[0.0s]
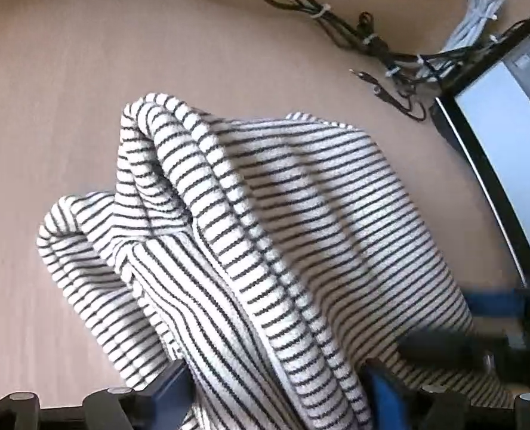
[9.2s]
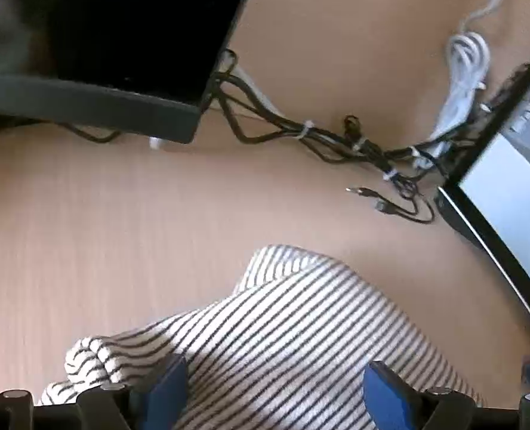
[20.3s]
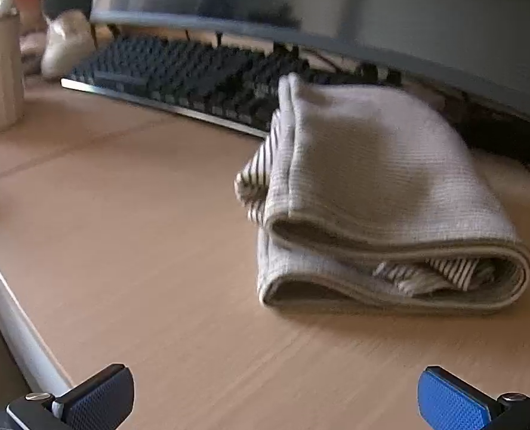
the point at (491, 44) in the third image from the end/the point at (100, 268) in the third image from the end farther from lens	the point at (491, 44) in the third image from the end
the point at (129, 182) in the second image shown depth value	31.1 centimeters
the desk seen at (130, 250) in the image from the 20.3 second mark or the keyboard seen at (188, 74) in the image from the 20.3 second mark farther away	the keyboard
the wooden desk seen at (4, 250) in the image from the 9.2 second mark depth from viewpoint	22.0 centimeters
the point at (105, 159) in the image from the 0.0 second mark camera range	22.2 centimeters
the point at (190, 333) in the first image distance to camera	14.0 centimeters
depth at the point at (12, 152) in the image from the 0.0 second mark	19.0 centimeters
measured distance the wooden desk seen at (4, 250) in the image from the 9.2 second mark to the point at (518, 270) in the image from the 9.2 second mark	47.6 centimeters
